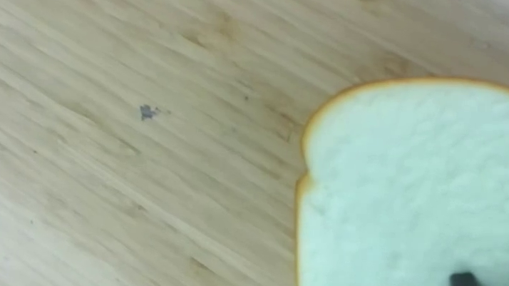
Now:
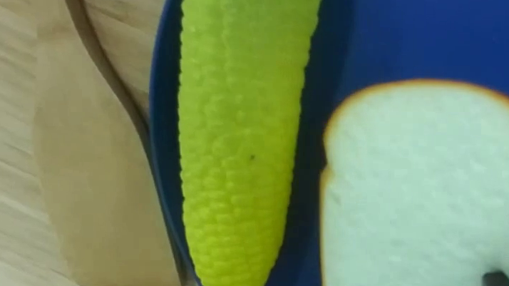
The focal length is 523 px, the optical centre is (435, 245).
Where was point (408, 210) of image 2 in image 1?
moved
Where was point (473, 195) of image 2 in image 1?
moved
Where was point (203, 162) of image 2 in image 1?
out of view
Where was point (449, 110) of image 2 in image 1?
moved
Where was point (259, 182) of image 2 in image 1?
out of view
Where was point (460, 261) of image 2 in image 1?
moved
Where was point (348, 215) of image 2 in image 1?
moved
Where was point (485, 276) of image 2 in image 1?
moved
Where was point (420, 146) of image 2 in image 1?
moved
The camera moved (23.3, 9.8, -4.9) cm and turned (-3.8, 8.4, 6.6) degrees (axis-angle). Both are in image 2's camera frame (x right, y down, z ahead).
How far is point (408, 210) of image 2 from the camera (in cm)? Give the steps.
Same point in image 1: it moved, so can't triangulate
Depth by eye: about 17.5 cm
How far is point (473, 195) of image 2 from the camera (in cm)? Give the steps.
Same point in image 1: it moved, so can't triangulate
Depth by eye: about 16.7 cm
